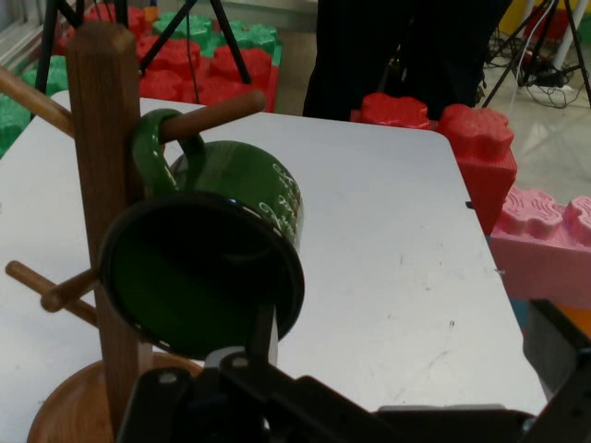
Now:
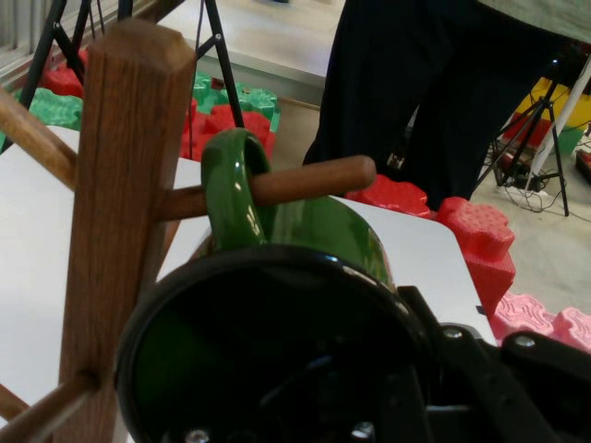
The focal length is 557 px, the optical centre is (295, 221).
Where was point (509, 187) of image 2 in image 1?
[530, 86]
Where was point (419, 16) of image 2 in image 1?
out of view
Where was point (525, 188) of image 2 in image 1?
[547, 85]
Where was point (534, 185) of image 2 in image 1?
[556, 81]
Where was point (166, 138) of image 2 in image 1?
[124, 97]
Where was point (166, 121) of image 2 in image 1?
[121, 85]
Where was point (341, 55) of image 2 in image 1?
out of view
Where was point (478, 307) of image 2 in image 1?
[468, 203]
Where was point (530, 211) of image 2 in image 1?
[554, 108]
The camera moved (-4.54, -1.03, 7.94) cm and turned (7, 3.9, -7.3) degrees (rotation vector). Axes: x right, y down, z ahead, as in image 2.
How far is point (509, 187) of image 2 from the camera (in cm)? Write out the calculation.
In image 1: (530, 86)
Lens distortion: small
With the camera's turn undone = (530, 86) rotated by (-7, -3.9, 7.3) degrees = (493, 186)
Parallax in x = 493 - 509 = -16 px
Pixels from centre = 493 - 295 = 198 px
Depth = (focal length × move right - pixels from centre × move ahead) / parallax = (557 × (-4.54) - 198 × 7.94) / (-16) = (-2528.78 - 1572.12) / (-16) = -4100.9 / (-16) = 256.3 cm
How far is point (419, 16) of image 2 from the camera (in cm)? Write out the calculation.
In image 1: out of view, so can't triangulate
Depth by eye ≈ 84.9 cm
